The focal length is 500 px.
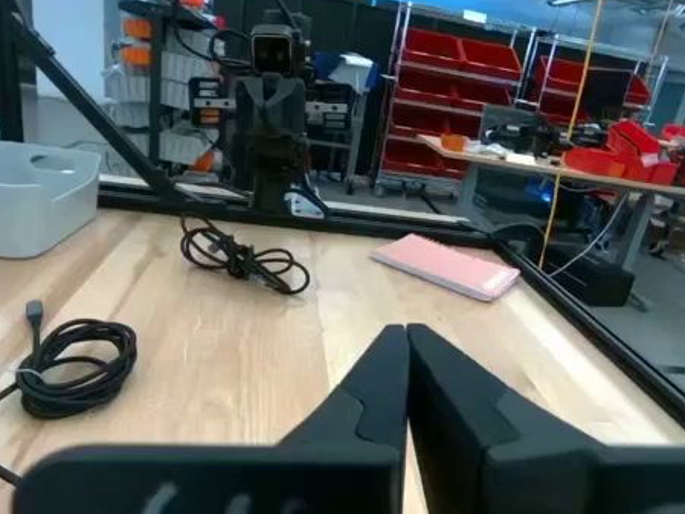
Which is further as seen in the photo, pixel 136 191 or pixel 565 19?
pixel 565 19

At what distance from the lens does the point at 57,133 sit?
4.29 metres

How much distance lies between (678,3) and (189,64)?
487.8 centimetres

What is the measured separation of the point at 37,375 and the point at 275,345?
0.18m

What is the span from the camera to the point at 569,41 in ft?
15.17

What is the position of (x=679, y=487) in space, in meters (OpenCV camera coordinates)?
(0.024, 0.016, 0.034)

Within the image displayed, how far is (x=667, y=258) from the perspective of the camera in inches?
157.55

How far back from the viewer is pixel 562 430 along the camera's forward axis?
60 mm

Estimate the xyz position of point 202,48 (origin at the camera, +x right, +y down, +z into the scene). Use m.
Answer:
(-0.735, -1.097, 2.595)

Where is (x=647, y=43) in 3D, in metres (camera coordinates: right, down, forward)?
(3.100, -2.171, 4.899)

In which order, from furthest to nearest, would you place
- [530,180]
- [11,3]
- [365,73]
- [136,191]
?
[365,73]
[530,180]
[136,191]
[11,3]

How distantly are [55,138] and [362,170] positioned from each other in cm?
267.7

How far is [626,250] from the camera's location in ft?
10.31

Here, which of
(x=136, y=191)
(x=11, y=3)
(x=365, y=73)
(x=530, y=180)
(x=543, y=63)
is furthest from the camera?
(x=543, y=63)

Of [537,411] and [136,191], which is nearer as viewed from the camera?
[537,411]

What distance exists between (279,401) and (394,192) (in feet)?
14.81

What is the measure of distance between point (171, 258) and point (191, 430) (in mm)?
291

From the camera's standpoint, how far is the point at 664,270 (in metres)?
3.69

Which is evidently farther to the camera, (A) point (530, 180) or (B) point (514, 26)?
(B) point (514, 26)

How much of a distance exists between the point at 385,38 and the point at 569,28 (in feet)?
6.27

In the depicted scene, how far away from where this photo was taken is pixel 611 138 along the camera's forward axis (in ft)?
9.02

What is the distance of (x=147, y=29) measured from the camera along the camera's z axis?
242.4 cm

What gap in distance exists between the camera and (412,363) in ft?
0.28
